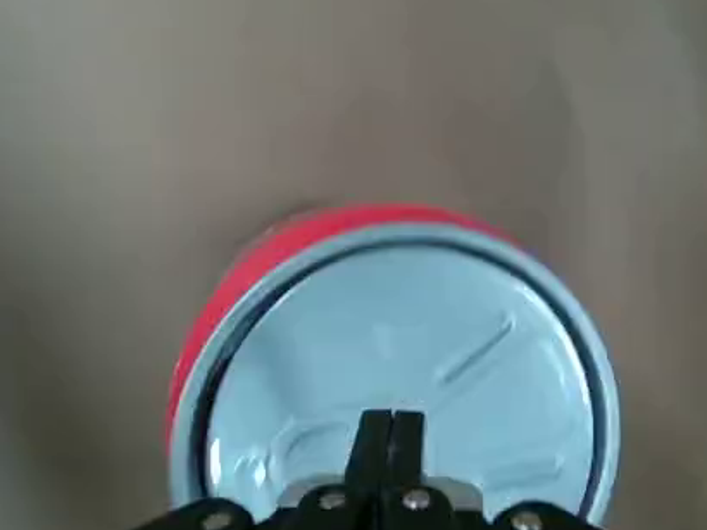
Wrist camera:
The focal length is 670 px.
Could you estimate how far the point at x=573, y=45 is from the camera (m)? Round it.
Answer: 0.46 meters
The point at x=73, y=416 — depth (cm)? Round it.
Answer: 45 centimeters
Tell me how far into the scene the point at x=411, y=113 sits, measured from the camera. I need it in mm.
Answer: 454 millimeters
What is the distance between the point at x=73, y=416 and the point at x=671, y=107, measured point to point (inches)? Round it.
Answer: 18 inches
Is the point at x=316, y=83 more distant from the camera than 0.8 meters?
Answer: No
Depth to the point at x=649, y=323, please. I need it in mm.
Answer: 487 millimeters
